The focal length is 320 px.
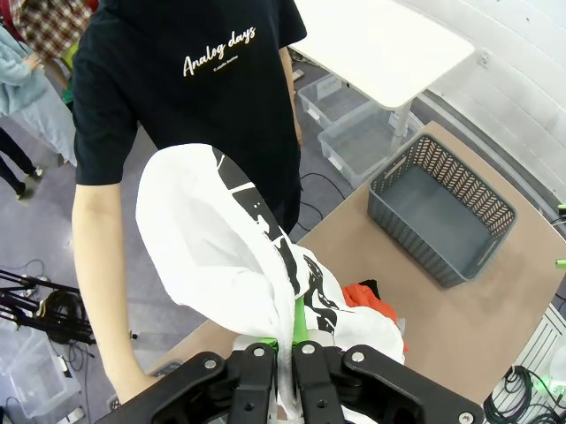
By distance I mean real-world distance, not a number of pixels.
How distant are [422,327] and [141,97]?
703 millimetres

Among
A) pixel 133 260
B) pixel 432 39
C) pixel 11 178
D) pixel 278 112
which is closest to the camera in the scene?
pixel 278 112

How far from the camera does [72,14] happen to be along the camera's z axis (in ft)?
4.011

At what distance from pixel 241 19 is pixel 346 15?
93.4 cm

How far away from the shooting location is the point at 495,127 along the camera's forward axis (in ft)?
5.489

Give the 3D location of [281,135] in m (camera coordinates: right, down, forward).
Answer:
(-0.001, -0.162, 0.658)

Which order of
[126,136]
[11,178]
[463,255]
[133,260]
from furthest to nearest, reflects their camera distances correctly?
[11,178] → [133,260] → [463,255] → [126,136]

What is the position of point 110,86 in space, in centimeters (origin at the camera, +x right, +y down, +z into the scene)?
(-24.6, -18.2, 39.0)

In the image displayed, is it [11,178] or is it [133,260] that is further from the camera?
[11,178]

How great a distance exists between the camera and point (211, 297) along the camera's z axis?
130 millimetres

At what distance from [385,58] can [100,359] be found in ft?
6.727

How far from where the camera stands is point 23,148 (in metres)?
2.366

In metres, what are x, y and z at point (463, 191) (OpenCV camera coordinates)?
(0.447, -0.053, 0.698)

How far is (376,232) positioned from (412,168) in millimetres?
210

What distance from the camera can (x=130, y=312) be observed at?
1.623m

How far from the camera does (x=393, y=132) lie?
5.726 feet

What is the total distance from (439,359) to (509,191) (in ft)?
1.619

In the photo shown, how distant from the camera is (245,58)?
1.563 feet

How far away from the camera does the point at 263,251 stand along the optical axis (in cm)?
12.5

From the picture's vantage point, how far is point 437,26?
107.2 cm

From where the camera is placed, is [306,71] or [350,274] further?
[306,71]

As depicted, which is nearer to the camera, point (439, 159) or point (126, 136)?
point (126, 136)

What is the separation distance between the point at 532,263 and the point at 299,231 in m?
1.203
